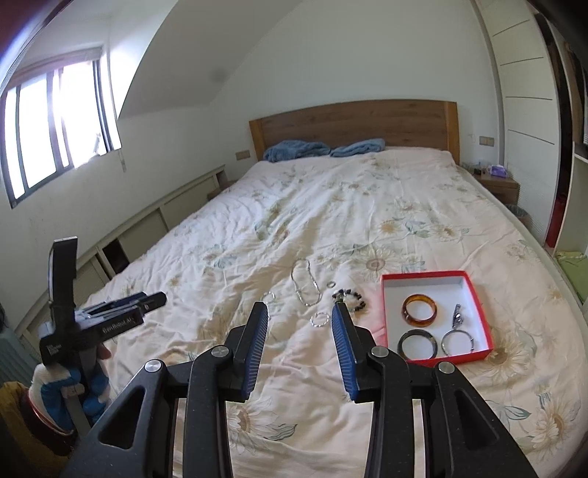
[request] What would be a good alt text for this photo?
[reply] A gripper reaches over a bed with jewelry spread on a floral cover beside a red-edged tray.
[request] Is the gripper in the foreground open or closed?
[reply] It is open.
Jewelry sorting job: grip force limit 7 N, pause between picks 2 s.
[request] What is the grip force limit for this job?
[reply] 7 N
[request] What's the camera's distance to the red box near column 474, row 294?
[reply] 35.7 centimeters.
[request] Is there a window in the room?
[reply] Yes, there is a window on the left.
[request] Can you estimate how far the wooden headboard near column 353, row 125 is from the red box near column 474, row 294?
[reply] 170.5 centimeters.
